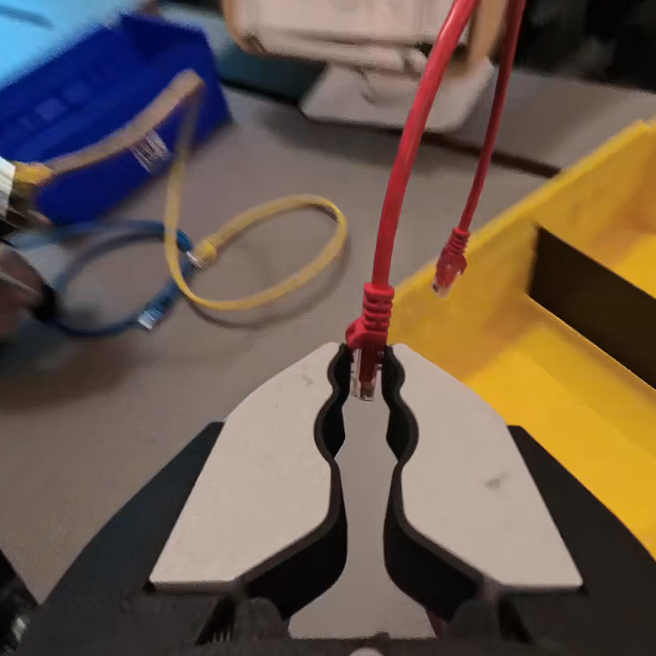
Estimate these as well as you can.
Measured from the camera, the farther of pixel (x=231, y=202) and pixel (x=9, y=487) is pixel (x=231, y=202).
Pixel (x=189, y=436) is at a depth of 0.371 m.
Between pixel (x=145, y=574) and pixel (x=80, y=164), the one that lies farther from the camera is pixel (x=80, y=164).
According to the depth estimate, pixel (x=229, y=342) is 0.423 m from the camera.
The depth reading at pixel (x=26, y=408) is 0.434 m.
